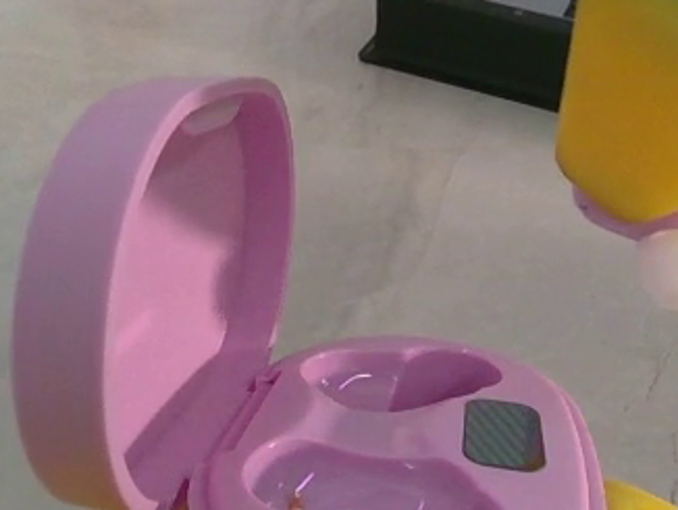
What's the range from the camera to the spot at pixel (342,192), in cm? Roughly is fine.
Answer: 35 centimetres
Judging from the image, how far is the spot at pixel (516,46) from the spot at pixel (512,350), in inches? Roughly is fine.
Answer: 7 inches
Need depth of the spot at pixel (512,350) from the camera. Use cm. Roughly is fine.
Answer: 29 centimetres
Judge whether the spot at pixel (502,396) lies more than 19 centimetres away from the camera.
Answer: Nope
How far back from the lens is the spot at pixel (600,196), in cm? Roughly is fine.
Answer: 11 centimetres
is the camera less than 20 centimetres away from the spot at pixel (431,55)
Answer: Nope
